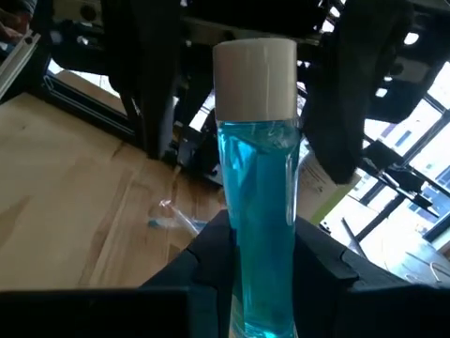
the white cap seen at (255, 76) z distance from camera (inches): 3.2
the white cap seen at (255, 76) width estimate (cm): 2.3
